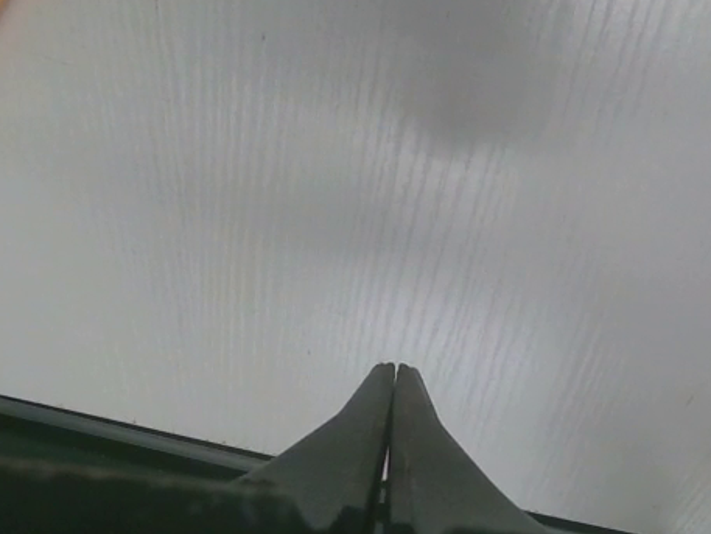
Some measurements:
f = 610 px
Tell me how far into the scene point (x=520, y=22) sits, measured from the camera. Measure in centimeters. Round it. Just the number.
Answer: 18
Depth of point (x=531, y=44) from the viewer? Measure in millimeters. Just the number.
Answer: 179
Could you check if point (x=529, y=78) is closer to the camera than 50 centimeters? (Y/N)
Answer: Y.
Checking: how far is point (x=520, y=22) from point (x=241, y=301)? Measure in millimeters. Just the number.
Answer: 141
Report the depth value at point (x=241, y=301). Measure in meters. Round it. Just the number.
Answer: 0.24
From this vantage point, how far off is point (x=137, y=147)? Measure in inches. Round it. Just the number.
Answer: 8
